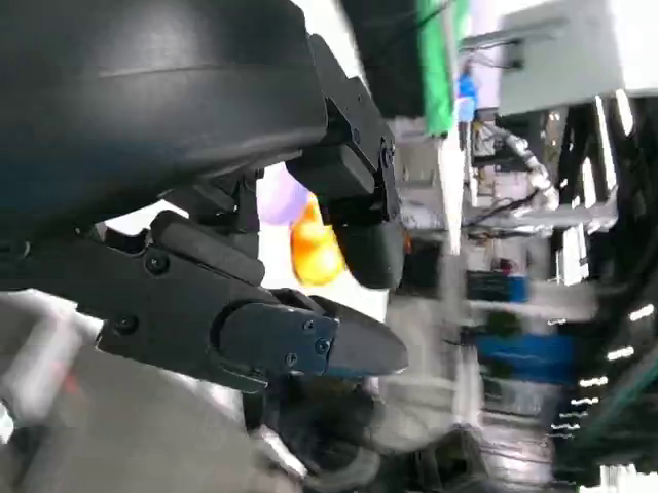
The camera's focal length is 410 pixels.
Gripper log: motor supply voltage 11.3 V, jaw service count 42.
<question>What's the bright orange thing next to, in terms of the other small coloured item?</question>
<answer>The orange thing is next to a pale purple item on the white surface.</answer>
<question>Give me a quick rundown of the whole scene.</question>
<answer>A black robot gripper fills the left side of the view, with a white work surface and a couple of brightly coloured items behind it. The background is a blurry, cluttered indoor space with strips of lights, and the view looks turned on its side.</answer>
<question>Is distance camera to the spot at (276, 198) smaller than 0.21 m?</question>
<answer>no</answer>
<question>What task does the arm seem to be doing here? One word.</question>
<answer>Grasping</answer>
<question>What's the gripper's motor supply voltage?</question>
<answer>The gripper's motor supply voltage is 11.3 V.</answer>
